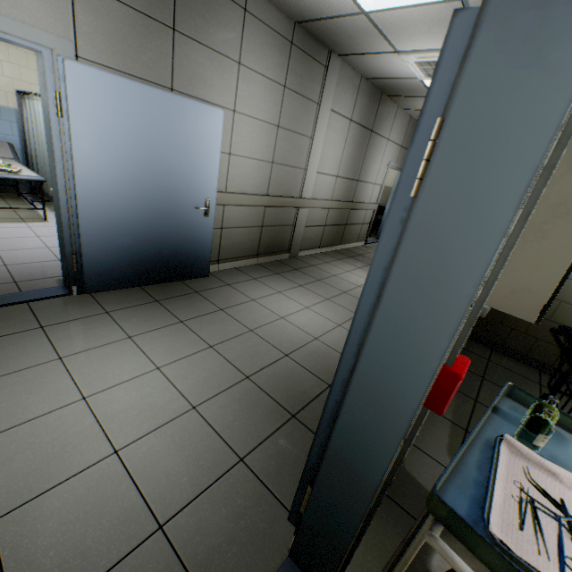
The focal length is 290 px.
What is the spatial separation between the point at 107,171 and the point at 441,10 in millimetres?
3575

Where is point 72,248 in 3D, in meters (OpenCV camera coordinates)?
(-2.07, -0.36, 2.78)

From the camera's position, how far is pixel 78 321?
260 cm

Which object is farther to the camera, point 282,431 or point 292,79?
point 292,79

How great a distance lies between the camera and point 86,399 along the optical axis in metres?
1.88

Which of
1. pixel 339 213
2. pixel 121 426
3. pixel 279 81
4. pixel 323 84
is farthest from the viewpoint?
pixel 339 213

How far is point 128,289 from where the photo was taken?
3.29 metres

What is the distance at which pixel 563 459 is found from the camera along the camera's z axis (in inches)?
43.3

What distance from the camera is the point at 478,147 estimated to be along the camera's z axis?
600mm

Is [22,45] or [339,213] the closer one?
[22,45]

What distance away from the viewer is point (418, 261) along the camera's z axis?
2.35ft

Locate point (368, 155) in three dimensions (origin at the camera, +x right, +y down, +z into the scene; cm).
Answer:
(183, -288, 634)

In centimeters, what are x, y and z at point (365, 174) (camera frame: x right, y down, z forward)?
(181, -255, 655)

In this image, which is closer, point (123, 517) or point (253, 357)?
point (123, 517)

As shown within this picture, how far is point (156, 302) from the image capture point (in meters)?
3.15

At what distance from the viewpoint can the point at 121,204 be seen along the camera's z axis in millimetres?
2855

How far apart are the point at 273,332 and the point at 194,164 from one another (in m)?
2.06

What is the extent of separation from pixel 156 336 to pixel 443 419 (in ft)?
8.44

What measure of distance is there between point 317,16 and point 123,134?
106 inches

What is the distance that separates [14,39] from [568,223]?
3.37 metres

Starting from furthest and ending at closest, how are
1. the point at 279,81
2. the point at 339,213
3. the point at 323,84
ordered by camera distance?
the point at 339,213 → the point at 323,84 → the point at 279,81

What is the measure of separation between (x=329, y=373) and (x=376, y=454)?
1733mm

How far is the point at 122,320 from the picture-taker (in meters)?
2.74
